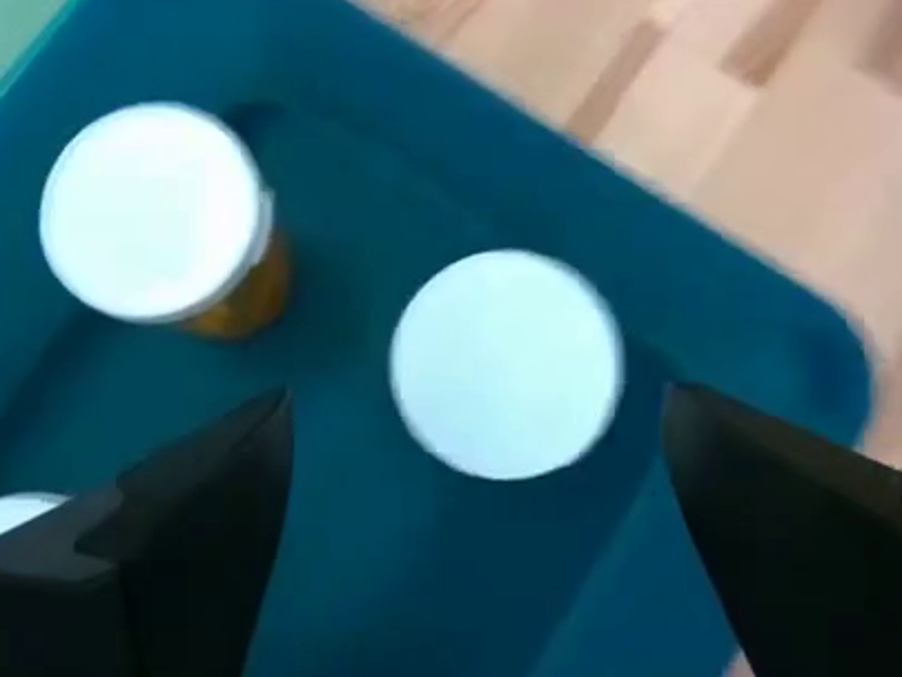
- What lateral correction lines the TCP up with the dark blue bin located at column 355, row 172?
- Left by 2.7 centimeters.
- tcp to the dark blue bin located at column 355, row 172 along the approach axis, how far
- About 12.6 centimeters.
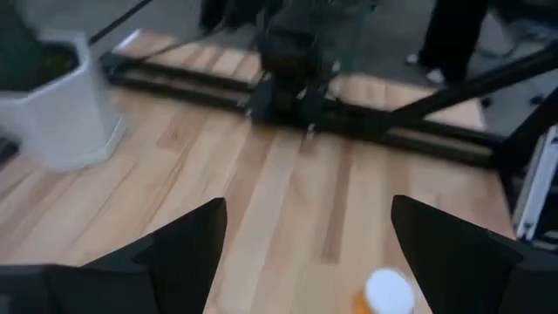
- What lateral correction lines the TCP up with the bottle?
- Right by 8.8 centimeters.
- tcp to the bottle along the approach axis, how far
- About 10.8 centimeters.
